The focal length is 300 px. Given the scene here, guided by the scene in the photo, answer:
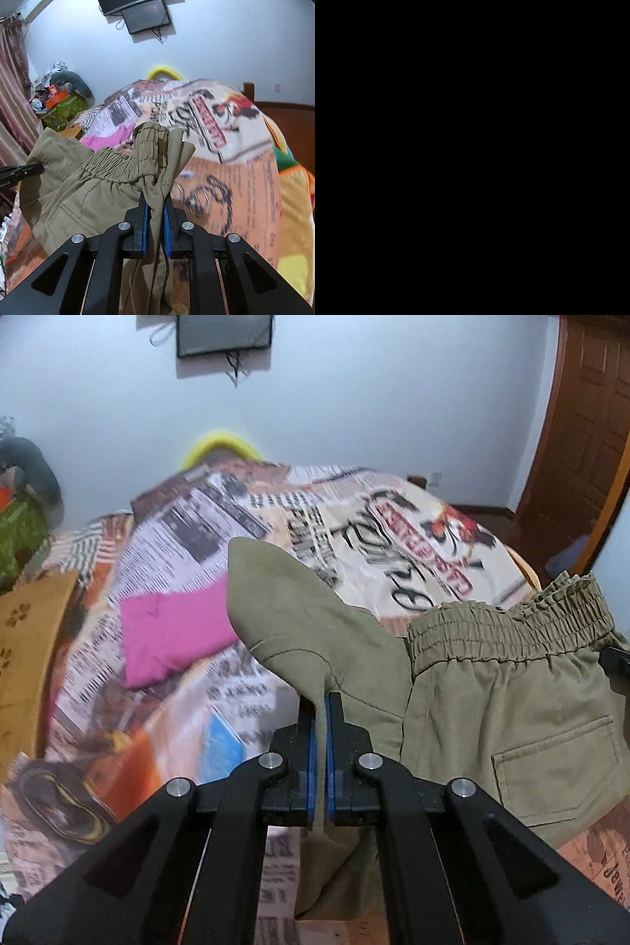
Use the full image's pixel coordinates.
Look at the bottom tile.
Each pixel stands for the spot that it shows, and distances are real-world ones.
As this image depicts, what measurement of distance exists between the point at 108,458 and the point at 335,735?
154.7 cm

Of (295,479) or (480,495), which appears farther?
(480,495)

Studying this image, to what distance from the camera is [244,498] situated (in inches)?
21.37

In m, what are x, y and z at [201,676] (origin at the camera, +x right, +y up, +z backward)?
(-0.117, -0.049, -0.292)

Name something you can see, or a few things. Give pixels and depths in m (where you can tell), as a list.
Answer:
- bed [368,523]: 0.531 m
- pants [504,703]

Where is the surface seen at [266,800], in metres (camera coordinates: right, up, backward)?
(-0.013, -0.044, -0.067)

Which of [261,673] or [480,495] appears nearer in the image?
[261,673]

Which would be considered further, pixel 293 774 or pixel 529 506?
pixel 529 506

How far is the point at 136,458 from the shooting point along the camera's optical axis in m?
1.032

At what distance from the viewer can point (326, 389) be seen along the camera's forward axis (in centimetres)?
106.7

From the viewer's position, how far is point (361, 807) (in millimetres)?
65

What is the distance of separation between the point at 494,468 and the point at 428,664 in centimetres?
223.1

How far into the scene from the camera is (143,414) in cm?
89.1

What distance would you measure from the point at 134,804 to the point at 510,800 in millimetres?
299

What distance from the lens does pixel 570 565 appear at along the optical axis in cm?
119.6

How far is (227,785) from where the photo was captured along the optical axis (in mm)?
67

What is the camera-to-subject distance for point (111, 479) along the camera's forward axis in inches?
41.27

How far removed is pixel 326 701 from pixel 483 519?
2.290m
